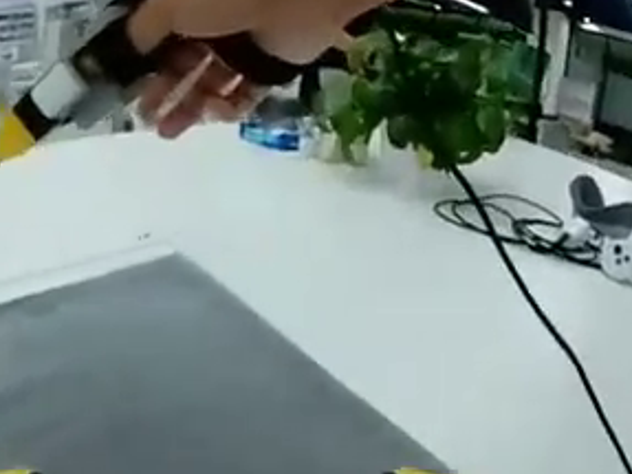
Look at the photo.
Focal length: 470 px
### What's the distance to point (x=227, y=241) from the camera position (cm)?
55.8 centimeters

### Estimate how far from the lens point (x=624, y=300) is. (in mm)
556 millimeters

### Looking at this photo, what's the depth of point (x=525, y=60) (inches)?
68.1 inches

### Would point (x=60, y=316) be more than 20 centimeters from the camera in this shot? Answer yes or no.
yes

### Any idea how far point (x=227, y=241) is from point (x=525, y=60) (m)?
1.712 meters

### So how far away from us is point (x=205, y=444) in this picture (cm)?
27.3 centimeters

